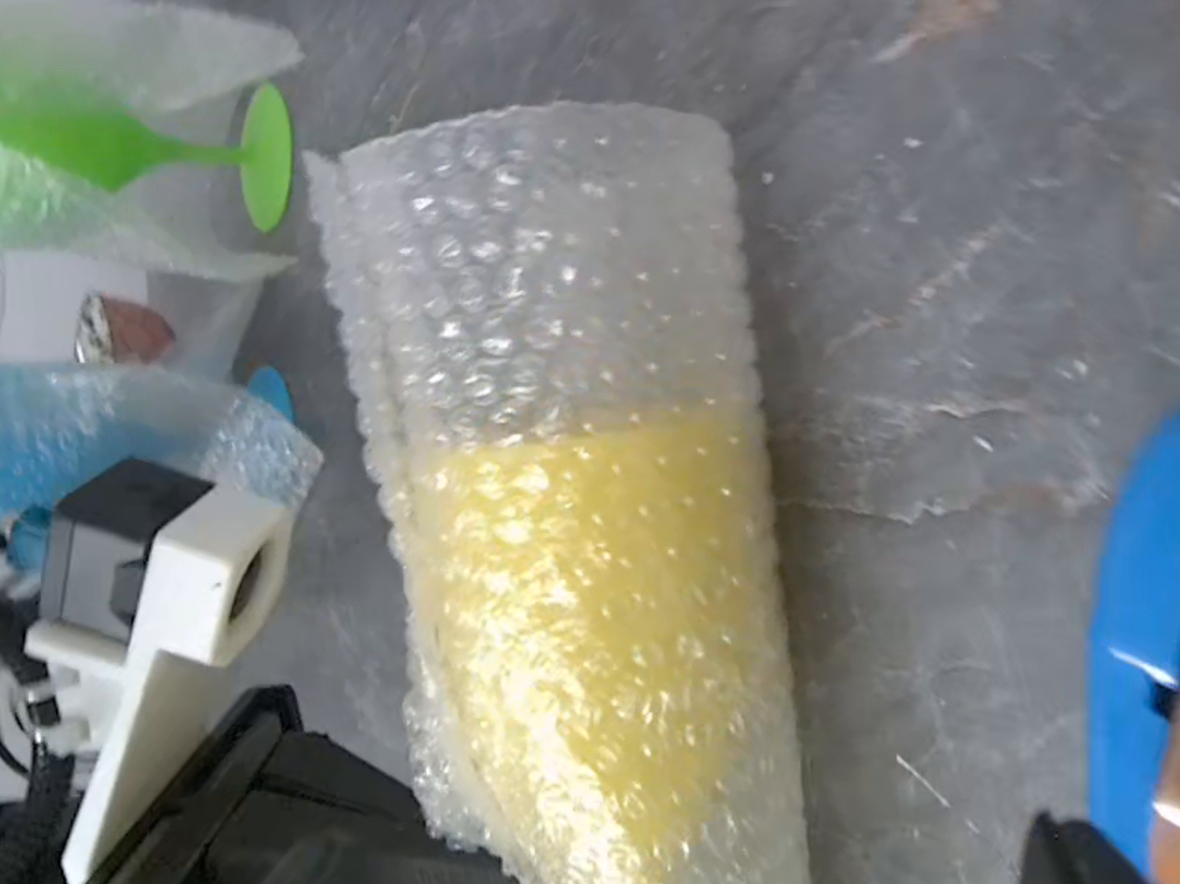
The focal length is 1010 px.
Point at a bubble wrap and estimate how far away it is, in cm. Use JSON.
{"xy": [532, 237], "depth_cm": 21.8}
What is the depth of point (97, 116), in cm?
47.0
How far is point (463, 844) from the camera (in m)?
0.244
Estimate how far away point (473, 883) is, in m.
0.241
